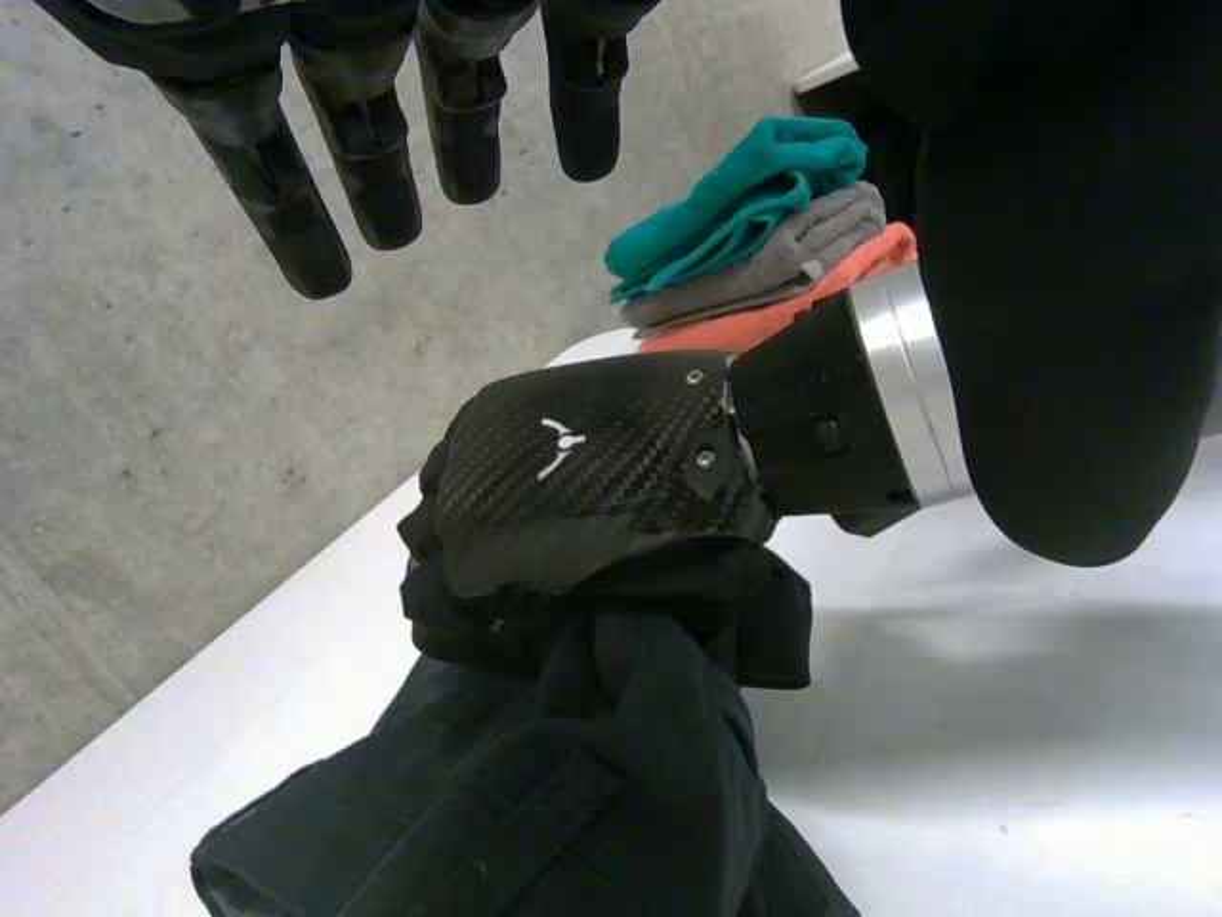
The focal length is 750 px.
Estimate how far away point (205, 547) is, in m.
0.634
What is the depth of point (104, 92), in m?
0.598
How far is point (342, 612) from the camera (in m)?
0.564
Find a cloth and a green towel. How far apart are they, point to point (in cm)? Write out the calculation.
Cloth: pixel (812, 239), depth ≈ 57.6 cm
Green towel: pixel (791, 161), depth ≈ 54.6 cm
Gap in the image plane ≈ 5.4 cm
Depth gap = 57.6 - 54.6 = 3.0 cm
Distance = √(gap in the image plane² + depth gap²) = √(5.4² + 3.0²) = 6.2 cm
